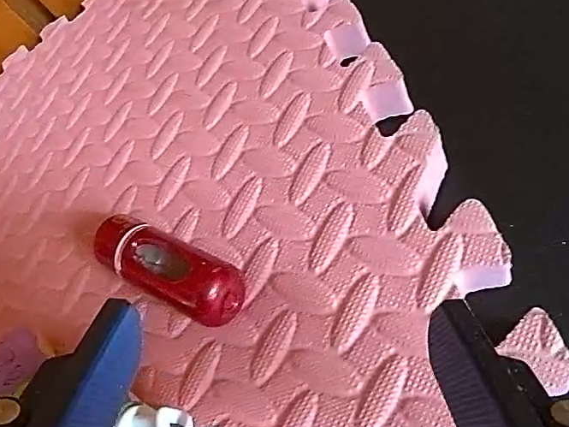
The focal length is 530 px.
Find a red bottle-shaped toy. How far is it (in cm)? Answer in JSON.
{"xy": [198, 283], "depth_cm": 17.9}
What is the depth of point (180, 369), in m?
0.189
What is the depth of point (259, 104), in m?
0.245
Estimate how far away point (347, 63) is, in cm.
23.8
